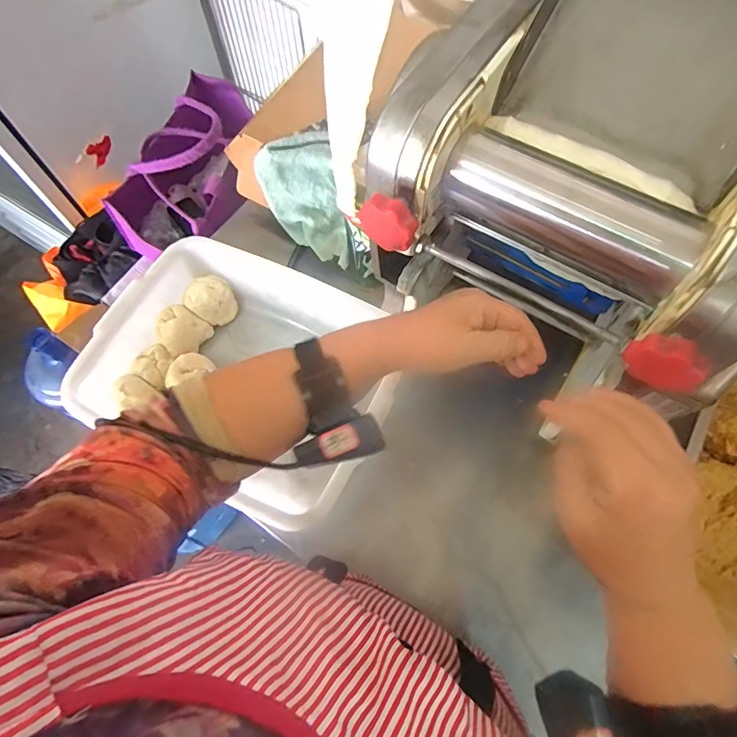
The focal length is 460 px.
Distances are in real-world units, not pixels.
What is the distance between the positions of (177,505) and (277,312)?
38.6cm

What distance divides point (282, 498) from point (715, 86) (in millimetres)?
543

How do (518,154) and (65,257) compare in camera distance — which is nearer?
(518,154)

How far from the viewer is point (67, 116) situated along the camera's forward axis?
1030mm

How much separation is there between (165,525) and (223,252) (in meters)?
0.429

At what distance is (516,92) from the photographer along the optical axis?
37.3 centimetres

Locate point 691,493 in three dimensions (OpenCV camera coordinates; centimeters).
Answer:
(17.2, 6.6, 24.4)

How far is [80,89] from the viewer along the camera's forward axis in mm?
1005

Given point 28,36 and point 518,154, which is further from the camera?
point 28,36

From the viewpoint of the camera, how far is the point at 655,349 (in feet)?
0.919

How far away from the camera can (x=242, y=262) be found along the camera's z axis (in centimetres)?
62.8

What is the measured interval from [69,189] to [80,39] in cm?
29.4

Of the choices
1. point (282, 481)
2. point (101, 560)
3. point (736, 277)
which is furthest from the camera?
point (282, 481)

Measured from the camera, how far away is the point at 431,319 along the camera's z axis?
13.67 inches

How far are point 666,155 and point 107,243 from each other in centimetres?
100.9

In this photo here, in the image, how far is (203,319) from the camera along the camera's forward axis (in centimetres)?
63.3

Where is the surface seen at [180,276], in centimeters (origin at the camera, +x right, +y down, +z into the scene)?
(-25.1, -12.3, 61.1)

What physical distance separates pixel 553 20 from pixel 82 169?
98.6 cm

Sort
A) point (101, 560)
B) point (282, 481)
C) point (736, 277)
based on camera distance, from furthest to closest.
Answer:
point (282, 481), point (736, 277), point (101, 560)

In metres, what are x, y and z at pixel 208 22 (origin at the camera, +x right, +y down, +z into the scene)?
(-0.381, -0.824, 1.094)

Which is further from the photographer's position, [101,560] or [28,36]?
[28,36]

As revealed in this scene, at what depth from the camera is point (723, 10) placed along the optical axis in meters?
0.336

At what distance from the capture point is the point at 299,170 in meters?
0.622
